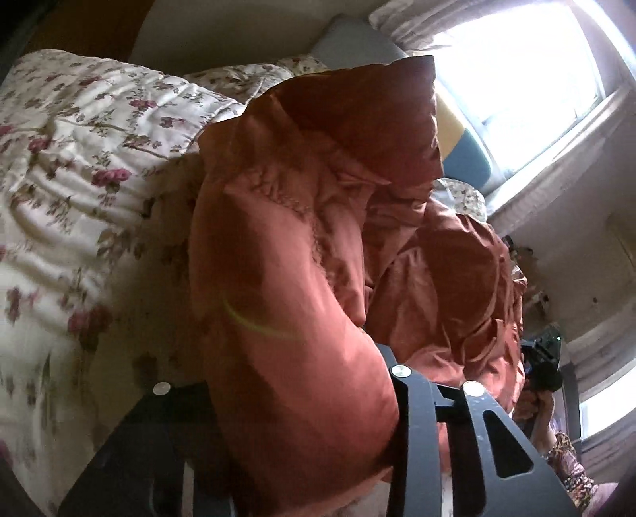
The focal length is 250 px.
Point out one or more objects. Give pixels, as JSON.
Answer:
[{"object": "puffy rust-orange jacket", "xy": [301, 222]}, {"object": "floral quilt", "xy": [80, 167]}, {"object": "bright window", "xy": [516, 67]}]

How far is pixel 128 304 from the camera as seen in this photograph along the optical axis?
10.0cm

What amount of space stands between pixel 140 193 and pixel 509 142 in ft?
6.287

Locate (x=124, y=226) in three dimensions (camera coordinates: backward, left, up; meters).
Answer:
(-0.116, 0.120, 0.025)

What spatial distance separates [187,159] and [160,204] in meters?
0.057

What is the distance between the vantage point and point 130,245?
0.115 meters

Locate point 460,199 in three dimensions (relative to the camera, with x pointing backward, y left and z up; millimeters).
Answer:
(-1094, -744, 349)

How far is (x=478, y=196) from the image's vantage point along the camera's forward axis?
110.1 centimetres

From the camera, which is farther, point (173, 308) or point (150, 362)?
point (173, 308)

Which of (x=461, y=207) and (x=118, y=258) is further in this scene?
(x=461, y=207)

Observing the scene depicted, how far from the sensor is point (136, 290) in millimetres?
107

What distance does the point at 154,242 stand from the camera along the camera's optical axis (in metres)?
0.126

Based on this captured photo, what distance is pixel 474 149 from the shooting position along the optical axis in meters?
0.956

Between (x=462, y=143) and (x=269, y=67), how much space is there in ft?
3.073

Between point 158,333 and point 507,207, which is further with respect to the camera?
point 507,207

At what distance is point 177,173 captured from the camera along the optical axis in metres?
0.159

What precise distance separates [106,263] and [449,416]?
177 mm

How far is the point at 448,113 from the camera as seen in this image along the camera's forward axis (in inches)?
32.23
